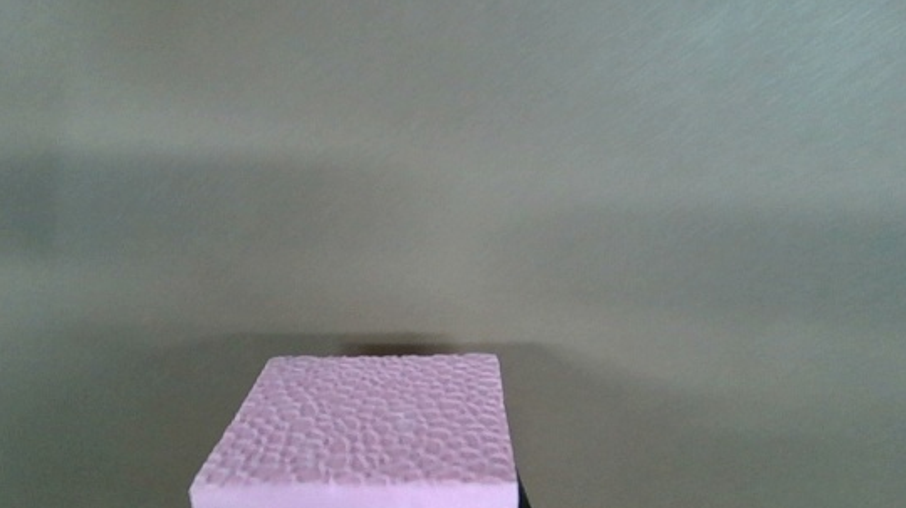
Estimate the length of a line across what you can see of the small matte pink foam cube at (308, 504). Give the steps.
Physical size: about 6.0 cm
Edges: (193, 507), (517, 501)
Size in pixels = sqrt((517 - 193)^2 + (507 - 501)^2) = 324 px
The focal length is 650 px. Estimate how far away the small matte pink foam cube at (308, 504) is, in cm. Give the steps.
Distance = focal length * physical size / size in pixels = 650 * 6.0 / 324 = 12.0 cm
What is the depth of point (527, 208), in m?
0.190
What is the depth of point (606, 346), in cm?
19.7
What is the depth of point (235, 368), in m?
0.208
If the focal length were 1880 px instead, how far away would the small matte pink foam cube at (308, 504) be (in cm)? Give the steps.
Distance = focal length * physical size / size in pixels = 1880 * 6.0 / 324 = 34.8 cm
